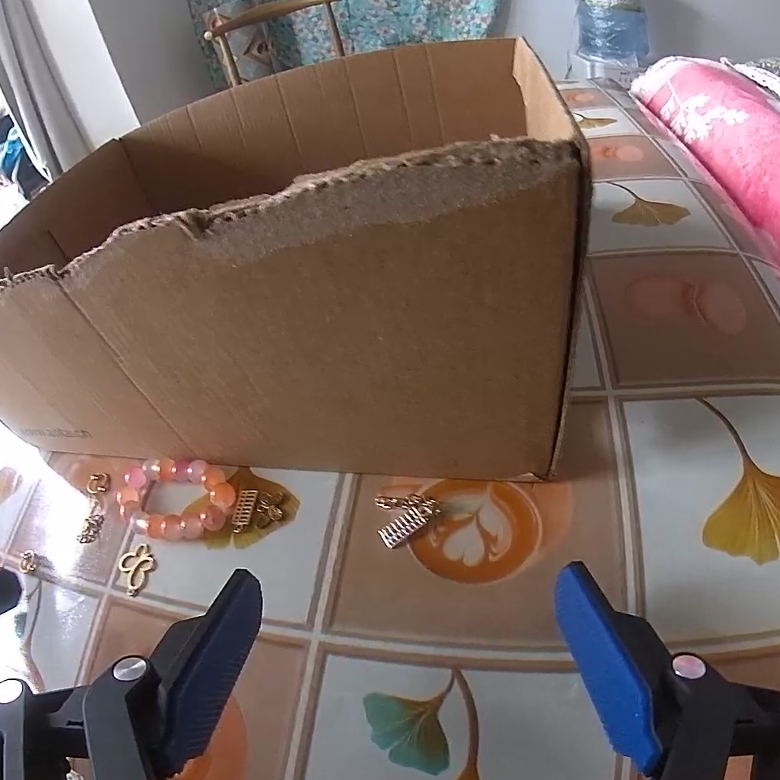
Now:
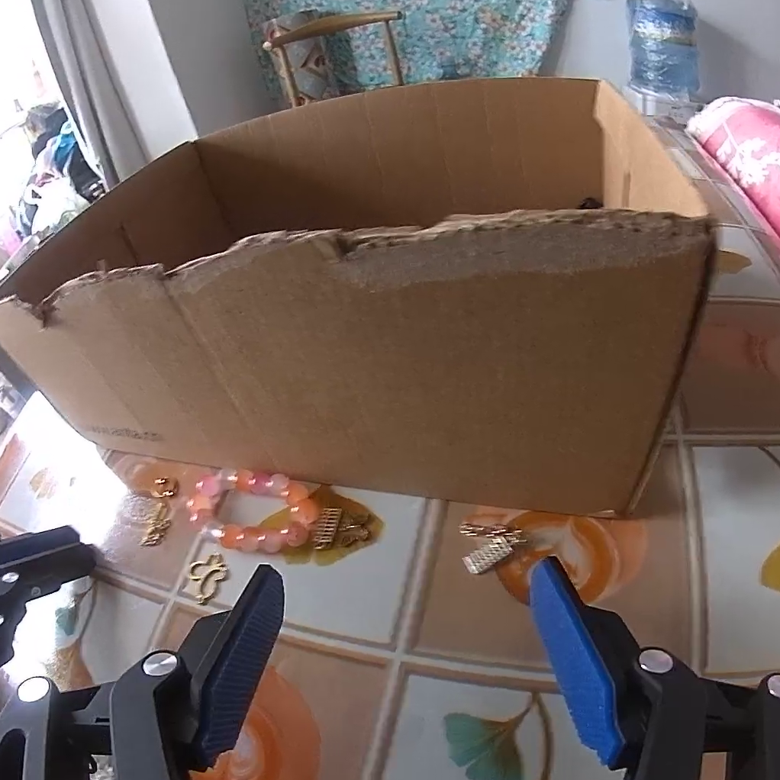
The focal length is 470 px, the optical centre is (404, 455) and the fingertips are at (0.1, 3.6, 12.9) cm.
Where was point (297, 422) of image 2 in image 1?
[201, 406]
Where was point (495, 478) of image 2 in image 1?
[400, 447]
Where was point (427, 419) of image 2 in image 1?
[318, 391]
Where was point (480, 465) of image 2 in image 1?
[382, 435]
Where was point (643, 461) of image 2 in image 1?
[554, 419]
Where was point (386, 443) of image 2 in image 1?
[286, 420]
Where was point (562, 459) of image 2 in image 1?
[465, 421]
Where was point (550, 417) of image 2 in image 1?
[441, 378]
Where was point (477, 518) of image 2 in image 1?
[391, 490]
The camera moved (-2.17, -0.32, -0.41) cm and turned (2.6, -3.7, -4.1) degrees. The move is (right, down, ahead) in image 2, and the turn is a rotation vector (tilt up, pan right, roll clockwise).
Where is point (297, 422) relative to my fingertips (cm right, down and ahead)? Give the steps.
Same point in image 1: (201, 406)
Lens distortion: too large to triangulate
Estimated depth ≈ 15.9 cm
Right of the camera = (x − centre x) × depth / focal length = (297 − 404) × 15.9 / 470 = -3.6 cm
Down from the camera = (y − centre y) × depth / focal length = (422 − 455) × 15.9 / 470 = -1.1 cm
Offset = (right, down, depth) − fingertips = (-3.6, -1.1, 15.9) − (0.1, 3.6, 12.9) = (-3.7, -4.7, 3.0) cm
Is that point where the fingertips would close? no
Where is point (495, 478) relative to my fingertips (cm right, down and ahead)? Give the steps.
Same point in image 1: (400, 447)
Lens distortion: small
Without the rotation = (400, 447) rotated by (-2.6, 3.7, 4.1) degrees = (430, 469)
Parallax in x = 430 − 495 = -65 px
Pixels from centre = 430 − 404 = 26 px
Depth = (focal length × move right − pixels from centre × move ahead) / parallax = (470 × (-2.17) − 26 × (-0.41)) / (-65) = (-1019.9 − (-10.66)) / (-65) = -1009.24 / (-65) = 15.5 cm
Right of the camera = (x − centre x) × depth / focal length = (495 − 404) × 15.5 / 470 = 3.0 cm
Down from the camera = (y − centre y) × depth / focal length = (478 − 455) × 15.5 / 470 = 0.8 cm
Offset = (right, down, depth) − fingertips = (3.0, 0.8, 15.5) − (0.1, 3.6, 12.9) = (2.9, -2.8, 2.6) cm
Is that point where the fingertips would close? no
